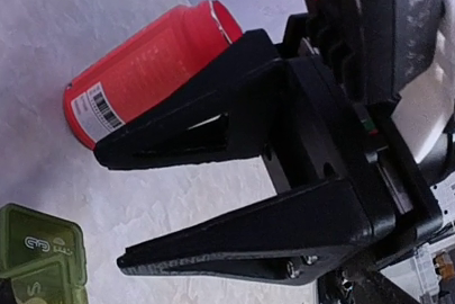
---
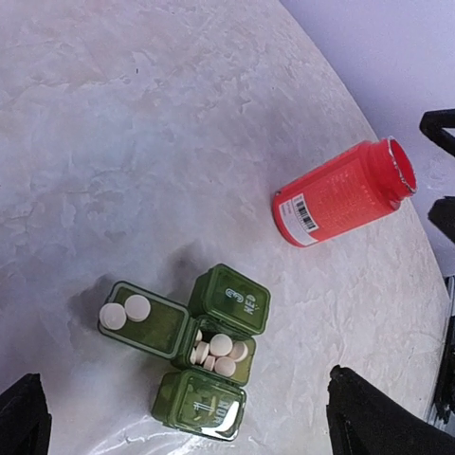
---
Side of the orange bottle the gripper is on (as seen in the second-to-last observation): right
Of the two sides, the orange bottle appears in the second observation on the right.
